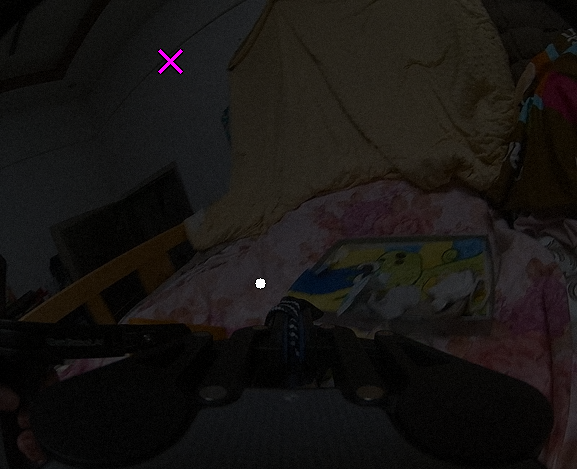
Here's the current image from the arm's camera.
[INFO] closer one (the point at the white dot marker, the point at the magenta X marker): point at the white dot marker
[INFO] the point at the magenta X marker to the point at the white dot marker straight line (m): 1.633
